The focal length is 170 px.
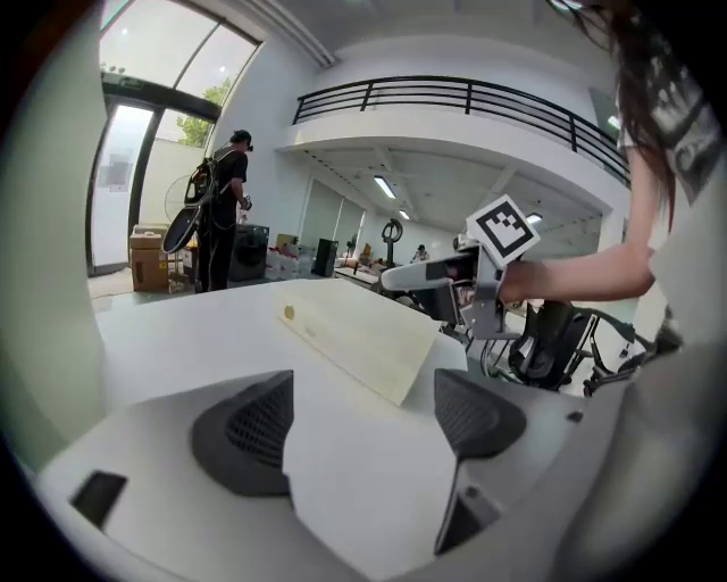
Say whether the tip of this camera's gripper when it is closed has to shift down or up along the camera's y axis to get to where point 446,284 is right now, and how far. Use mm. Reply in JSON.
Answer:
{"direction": "up", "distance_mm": 56}

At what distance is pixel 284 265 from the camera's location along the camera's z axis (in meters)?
2.889

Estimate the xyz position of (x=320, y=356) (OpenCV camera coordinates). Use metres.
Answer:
(-0.072, 0.116, 0.270)

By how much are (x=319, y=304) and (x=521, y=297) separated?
0.304 meters

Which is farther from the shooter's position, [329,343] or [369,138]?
[369,138]

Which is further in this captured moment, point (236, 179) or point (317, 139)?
point (317, 139)

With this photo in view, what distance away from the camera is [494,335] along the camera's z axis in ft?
0.550

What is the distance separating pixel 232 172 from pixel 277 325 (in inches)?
59.95

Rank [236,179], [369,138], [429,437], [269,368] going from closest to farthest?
[429,437]
[269,368]
[236,179]
[369,138]

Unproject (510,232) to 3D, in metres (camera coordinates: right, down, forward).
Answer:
(0.155, -0.058, 0.143)

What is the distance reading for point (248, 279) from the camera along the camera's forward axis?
233.6 centimetres

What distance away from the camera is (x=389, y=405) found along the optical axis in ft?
0.677

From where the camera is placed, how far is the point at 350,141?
2036 mm

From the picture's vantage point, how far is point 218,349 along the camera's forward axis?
8.12 inches

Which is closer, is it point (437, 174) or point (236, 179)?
point (236, 179)

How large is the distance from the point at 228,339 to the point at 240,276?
100.08 inches

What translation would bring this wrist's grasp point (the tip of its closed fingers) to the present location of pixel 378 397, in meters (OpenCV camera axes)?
(0.013, 0.102, 0.106)

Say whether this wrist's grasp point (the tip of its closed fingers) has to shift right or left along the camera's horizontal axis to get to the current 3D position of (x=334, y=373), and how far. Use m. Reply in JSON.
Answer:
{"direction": "left", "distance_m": 0.053}

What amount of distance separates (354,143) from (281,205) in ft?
6.318

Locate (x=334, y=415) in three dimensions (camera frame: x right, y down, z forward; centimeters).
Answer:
(-3.5, 15.3, 17.3)

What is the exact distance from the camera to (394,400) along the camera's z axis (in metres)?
0.208

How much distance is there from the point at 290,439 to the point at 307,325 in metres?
0.176

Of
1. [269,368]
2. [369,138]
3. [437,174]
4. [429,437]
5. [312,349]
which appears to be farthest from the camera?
[437,174]

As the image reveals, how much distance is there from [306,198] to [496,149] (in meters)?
3.699

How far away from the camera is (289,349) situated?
0.263 metres

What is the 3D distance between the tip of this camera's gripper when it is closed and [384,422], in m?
0.135

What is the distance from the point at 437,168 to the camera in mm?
2516
